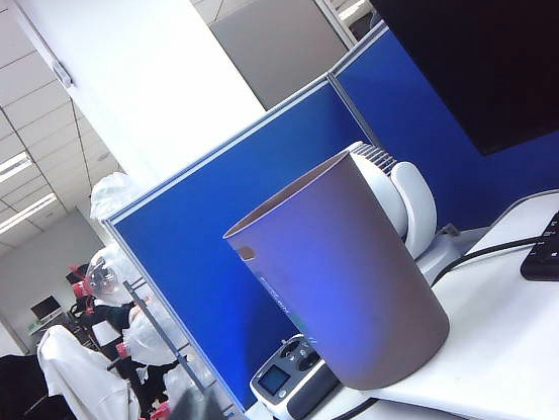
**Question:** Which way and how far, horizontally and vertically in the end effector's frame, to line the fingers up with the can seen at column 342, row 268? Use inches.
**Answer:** The alignment correction needed for the can seen at column 342, row 268 in the tool frame is 4.6 inches right and 9.5 inches down.

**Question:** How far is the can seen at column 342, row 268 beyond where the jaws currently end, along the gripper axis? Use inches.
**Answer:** 14.0 inches from the fingertips.

